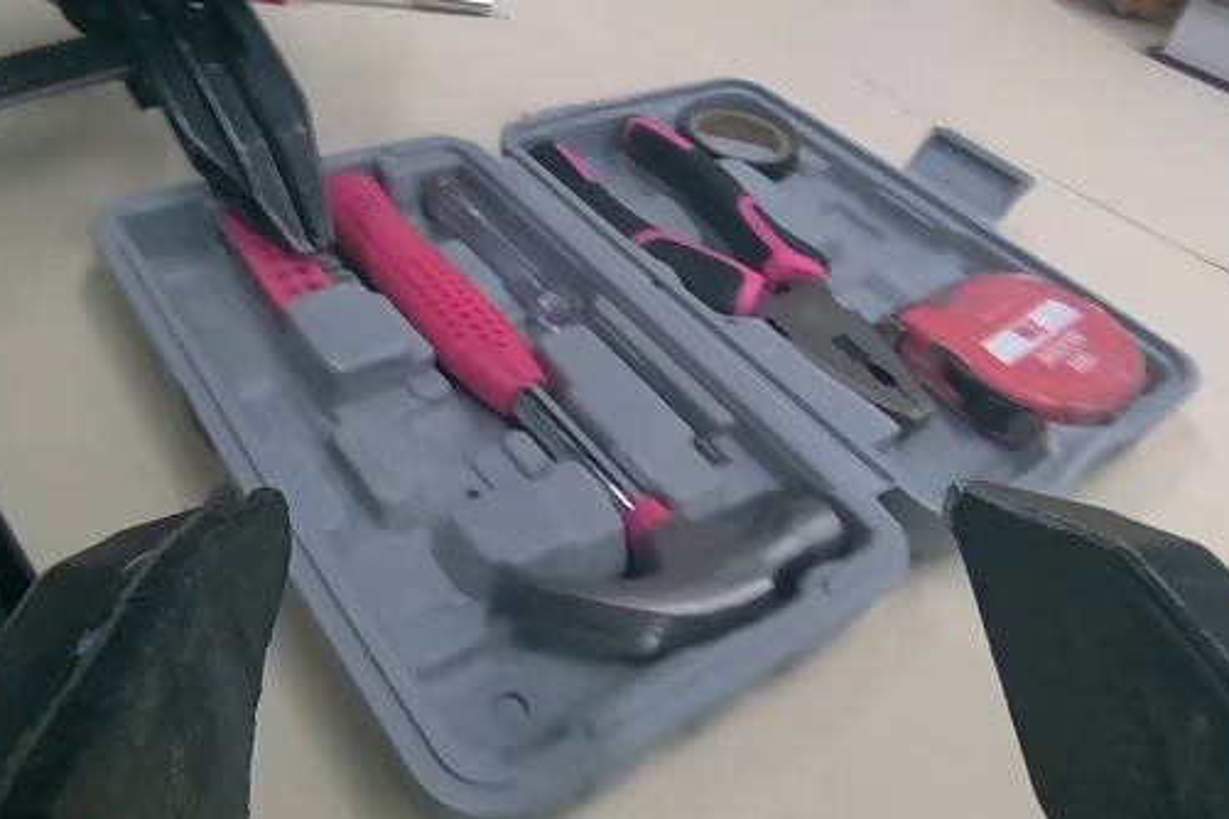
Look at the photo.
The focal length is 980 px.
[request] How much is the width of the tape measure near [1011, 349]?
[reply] Just about 5.6 cm.
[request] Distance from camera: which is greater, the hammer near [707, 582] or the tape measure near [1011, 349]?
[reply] The tape measure sits farther back.
